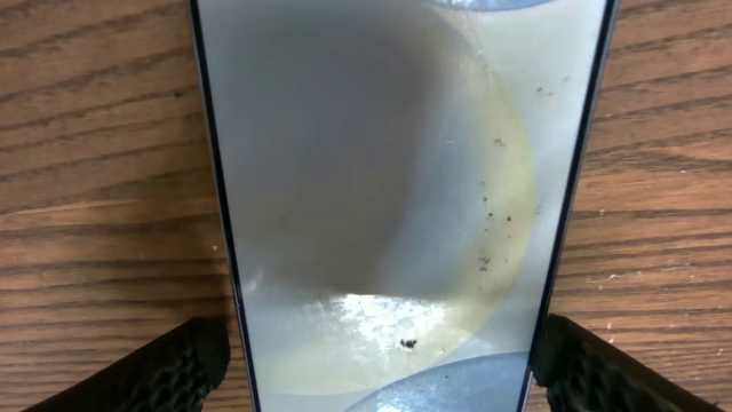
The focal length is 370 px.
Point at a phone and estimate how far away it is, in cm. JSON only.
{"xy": [400, 108], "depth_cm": 7.3}
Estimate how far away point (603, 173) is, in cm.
8.5
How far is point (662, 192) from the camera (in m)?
0.09
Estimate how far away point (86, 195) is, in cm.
8.7
